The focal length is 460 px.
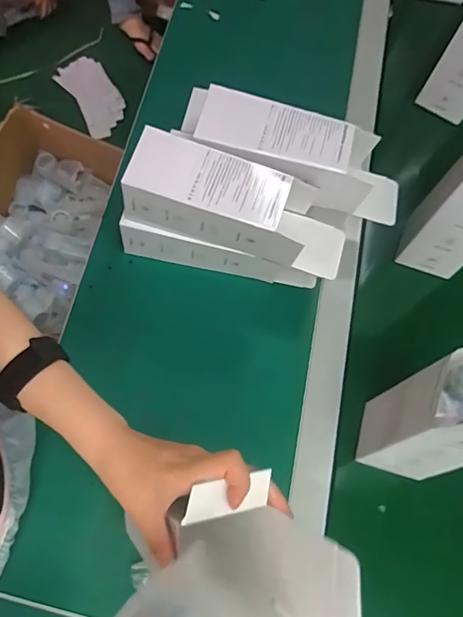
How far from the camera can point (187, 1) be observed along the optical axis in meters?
0.825

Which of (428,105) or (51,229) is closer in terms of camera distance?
(428,105)

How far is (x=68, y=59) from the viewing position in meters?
1.742

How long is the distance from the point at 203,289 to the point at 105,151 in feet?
2.693

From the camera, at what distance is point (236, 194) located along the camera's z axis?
1.597 ft

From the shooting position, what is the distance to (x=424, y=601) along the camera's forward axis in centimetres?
65.8

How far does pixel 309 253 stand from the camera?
1.745ft

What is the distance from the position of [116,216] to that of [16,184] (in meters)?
0.947

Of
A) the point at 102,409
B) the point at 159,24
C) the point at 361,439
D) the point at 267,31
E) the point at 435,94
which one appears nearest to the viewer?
the point at 102,409

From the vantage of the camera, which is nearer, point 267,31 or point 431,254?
point 431,254

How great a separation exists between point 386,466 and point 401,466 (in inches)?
0.71

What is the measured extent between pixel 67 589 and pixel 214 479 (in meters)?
0.269

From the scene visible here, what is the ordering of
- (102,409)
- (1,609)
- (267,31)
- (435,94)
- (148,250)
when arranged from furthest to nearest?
(267,31), (435,94), (148,250), (1,609), (102,409)

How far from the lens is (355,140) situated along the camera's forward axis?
22.74 inches

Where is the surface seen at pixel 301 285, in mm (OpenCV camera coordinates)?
(78, -22, 607)

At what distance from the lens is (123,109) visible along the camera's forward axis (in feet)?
5.538

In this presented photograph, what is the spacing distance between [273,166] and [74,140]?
36.55 inches

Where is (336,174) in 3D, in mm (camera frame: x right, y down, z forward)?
(99, -130, 520)

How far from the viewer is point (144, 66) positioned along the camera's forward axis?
1.836 meters

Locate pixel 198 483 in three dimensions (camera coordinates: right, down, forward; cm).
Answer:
(-2.4, 11.7, 28.5)

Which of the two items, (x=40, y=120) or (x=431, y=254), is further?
(x=40, y=120)

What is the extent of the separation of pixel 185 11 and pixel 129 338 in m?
0.577

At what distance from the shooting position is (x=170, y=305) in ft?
1.908
